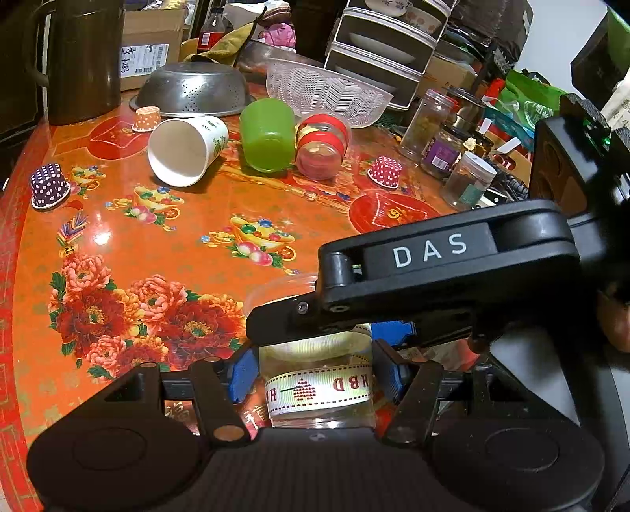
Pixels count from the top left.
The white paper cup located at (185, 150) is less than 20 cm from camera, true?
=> No.
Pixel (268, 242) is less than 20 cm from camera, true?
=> No.
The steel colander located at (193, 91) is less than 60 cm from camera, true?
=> Yes.
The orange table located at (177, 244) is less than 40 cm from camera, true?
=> Yes.
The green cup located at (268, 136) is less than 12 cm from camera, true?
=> No.
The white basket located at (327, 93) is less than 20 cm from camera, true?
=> No.
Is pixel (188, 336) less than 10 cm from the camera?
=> No.
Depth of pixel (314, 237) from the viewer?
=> About 27.7 cm.
